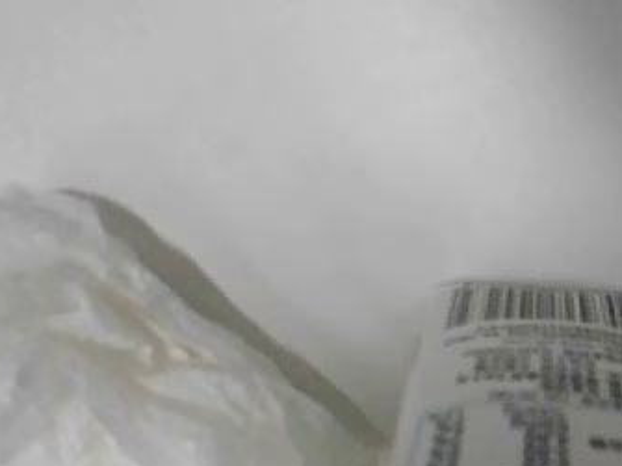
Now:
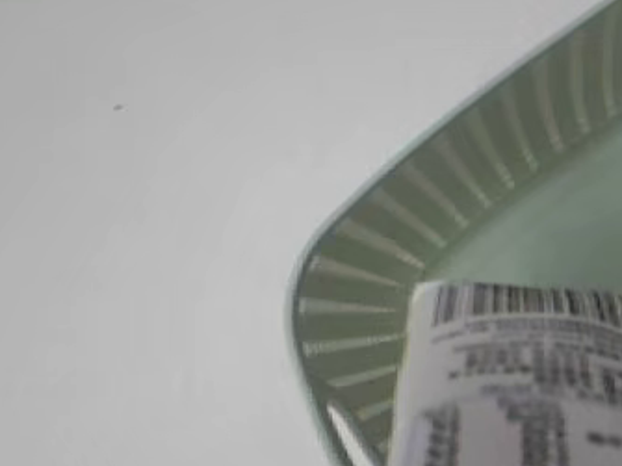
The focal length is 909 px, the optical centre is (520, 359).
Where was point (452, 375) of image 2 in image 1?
moved
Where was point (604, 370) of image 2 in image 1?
moved
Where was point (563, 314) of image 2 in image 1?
moved
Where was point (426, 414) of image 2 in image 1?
moved
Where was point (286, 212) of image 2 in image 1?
out of view
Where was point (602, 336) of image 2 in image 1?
moved
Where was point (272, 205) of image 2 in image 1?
out of view
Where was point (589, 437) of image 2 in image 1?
moved
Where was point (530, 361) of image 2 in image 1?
moved
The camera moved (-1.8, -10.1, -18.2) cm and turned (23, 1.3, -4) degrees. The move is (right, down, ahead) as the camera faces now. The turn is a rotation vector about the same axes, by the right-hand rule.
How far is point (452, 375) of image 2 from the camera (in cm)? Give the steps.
Match in image 1: it moved, so can't triangulate
Depth by eye ≈ 11.2 cm
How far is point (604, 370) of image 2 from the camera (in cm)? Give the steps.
Match in image 1: it moved, so can't triangulate
Depth by eye ≈ 11.6 cm
